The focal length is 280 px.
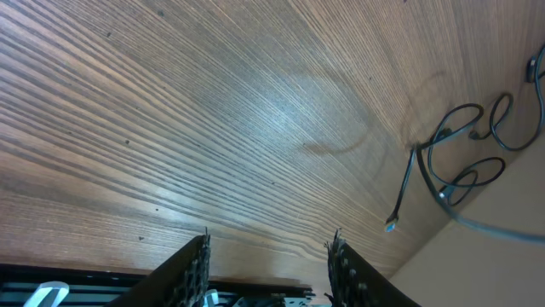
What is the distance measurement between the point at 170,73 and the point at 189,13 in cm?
5.0

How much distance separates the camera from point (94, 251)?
11.64 inches

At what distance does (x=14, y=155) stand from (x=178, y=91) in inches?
5.25

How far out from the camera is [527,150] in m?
0.787

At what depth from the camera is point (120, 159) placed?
0.829 ft

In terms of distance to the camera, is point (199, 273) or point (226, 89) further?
point (226, 89)

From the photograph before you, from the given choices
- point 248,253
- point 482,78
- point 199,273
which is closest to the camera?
point 199,273

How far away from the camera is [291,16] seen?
25.2cm

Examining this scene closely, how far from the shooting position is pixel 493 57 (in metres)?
0.444

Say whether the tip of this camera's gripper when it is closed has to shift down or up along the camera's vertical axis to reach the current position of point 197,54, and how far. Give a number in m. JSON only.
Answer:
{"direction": "up", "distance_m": 0.119}

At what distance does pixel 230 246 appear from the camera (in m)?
0.400

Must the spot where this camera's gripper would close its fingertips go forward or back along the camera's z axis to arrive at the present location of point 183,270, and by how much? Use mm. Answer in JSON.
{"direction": "back", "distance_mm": 26}

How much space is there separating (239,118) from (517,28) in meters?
0.468

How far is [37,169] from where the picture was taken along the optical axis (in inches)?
8.85

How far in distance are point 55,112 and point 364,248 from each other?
623 mm

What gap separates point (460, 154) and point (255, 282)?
0.503 meters

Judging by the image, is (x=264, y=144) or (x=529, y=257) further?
(x=529, y=257)

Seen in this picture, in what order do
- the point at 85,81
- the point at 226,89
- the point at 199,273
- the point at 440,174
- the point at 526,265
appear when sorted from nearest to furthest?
the point at 199,273, the point at 85,81, the point at 226,89, the point at 440,174, the point at 526,265

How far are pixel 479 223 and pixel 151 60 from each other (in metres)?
0.941

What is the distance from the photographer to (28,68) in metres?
0.187

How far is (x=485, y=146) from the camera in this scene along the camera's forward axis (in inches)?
24.81

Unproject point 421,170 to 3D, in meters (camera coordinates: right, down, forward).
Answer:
(0.294, 0.031, 0.546)

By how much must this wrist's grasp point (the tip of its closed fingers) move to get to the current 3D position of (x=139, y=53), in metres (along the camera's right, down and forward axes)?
(-0.103, -0.112, 0.117)

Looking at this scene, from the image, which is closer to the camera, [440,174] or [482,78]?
[482,78]

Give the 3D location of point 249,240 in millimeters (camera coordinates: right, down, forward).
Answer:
(-35, 130, 416)

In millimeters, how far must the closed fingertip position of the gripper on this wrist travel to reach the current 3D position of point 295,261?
457

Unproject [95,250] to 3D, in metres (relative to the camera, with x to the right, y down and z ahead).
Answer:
(-0.192, 0.104, 0.296)
